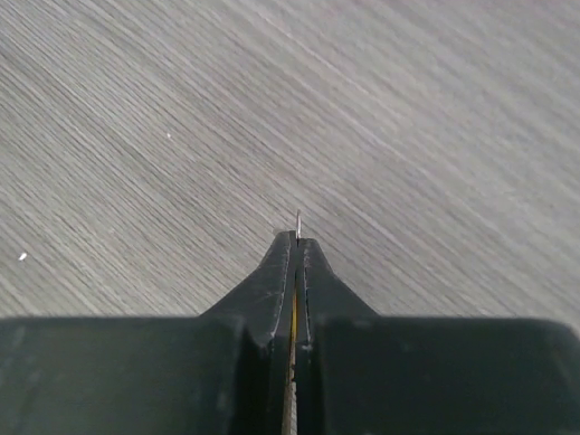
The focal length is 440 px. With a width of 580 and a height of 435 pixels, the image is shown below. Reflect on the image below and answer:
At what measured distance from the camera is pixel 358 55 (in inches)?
8.58

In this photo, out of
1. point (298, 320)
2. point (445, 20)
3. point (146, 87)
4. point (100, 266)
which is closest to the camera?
point (298, 320)

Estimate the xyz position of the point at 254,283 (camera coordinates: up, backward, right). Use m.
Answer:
(-0.015, -0.102, -0.008)

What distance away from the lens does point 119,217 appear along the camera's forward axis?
188mm

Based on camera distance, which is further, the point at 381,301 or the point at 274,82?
the point at 274,82

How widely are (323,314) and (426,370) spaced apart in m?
0.052

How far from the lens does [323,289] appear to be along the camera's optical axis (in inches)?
3.87

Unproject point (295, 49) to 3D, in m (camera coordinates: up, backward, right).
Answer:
(0.084, -0.217, 0.003)

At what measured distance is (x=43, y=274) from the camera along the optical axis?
0.180 meters

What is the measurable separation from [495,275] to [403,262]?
42mm

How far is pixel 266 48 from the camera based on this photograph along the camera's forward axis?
216 mm

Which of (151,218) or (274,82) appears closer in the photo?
(151,218)

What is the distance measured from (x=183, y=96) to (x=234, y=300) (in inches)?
5.54

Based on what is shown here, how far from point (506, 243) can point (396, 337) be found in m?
0.185

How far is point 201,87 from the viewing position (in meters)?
0.207

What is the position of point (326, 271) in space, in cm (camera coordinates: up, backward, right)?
(-1.4, -11.2, 0.9)

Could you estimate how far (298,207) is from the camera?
0.194 metres

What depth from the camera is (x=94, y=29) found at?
21.2 cm

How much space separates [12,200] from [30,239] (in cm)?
2.0

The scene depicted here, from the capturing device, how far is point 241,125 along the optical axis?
0.203 meters

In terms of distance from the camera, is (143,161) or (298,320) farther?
(143,161)

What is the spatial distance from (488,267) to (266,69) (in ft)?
0.457

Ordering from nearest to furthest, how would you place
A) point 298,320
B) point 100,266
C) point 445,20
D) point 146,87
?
point 298,320
point 100,266
point 146,87
point 445,20
